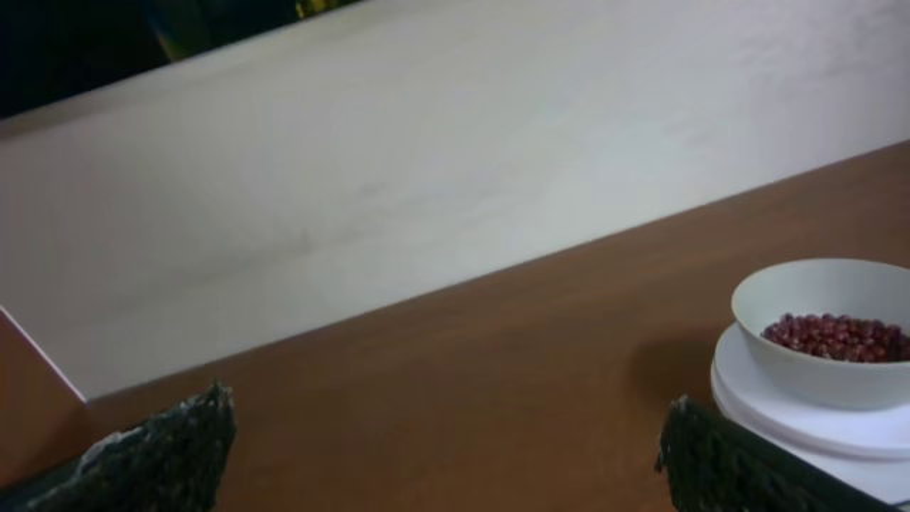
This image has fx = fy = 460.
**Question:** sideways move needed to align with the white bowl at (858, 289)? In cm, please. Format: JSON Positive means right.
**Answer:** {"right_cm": 29.2}

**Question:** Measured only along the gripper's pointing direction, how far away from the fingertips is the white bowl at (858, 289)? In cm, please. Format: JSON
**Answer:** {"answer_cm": 21.8}

